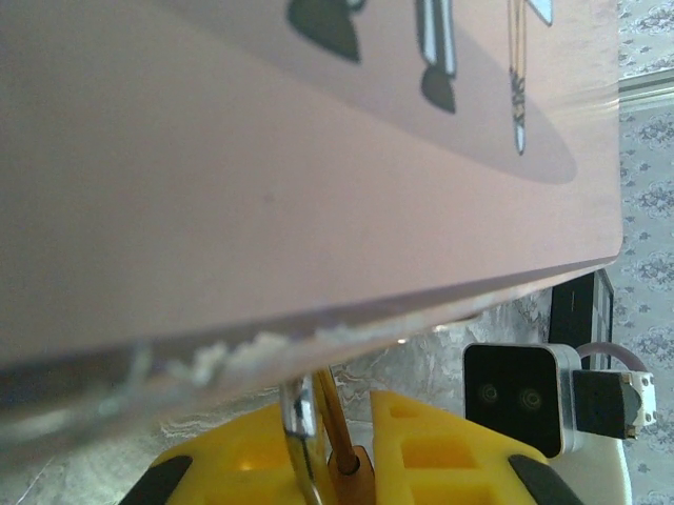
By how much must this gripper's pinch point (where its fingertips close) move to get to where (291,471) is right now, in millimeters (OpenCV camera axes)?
(-9, -4, -34)

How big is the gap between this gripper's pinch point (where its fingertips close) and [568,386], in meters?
0.10

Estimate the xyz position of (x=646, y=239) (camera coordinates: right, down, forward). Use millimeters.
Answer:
(479, -22, 644)

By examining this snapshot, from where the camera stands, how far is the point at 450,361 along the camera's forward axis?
245 mm

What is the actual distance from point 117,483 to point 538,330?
16.09 inches

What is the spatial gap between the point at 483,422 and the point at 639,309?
0.61 m

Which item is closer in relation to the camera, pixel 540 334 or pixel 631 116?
pixel 540 334

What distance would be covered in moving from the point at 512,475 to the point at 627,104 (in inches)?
32.92

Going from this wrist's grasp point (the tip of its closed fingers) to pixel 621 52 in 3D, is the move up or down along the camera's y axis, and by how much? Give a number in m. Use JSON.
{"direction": "up", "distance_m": 0.341}

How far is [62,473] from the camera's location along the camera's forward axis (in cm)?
8.8

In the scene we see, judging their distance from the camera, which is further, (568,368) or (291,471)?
(568,368)

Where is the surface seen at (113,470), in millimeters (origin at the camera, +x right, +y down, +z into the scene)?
(-54, 51, 96)

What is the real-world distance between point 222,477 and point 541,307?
0.43m

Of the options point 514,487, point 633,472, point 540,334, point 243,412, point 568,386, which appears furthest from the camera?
point 633,472

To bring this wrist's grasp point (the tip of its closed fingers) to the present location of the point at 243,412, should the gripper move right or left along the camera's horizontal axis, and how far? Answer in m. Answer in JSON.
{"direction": "left", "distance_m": 0.031}

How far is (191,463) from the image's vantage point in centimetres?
6.0

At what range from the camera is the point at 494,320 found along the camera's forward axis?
1.010 ft

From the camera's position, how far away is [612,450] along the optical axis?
5.69 inches

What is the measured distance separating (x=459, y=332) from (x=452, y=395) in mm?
38

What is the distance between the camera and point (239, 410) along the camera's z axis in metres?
0.12

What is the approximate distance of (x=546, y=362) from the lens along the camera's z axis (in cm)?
15.7

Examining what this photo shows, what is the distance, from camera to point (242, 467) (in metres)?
0.06

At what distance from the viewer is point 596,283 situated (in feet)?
1.47

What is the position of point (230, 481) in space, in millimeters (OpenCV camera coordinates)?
(-16, 32, 57)

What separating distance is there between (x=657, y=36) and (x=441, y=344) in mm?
639

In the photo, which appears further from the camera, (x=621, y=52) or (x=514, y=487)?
(x=621, y=52)

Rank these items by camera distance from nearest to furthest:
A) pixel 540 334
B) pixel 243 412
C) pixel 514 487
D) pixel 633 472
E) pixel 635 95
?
pixel 514 487 < pixel 243 412 < pixel 540 334 < pixel 633 472 < pixel 635 95
